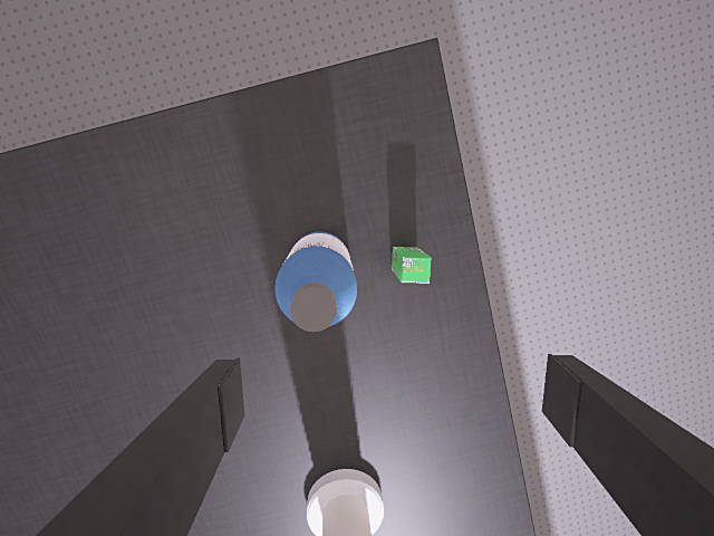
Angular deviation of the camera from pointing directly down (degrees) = 12°
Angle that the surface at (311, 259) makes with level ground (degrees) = 61°
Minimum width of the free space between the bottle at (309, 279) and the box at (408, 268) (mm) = 45 millimeters
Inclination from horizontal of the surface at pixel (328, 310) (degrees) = 0°
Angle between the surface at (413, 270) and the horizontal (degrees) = 0°
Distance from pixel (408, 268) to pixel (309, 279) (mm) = 120 millimeters
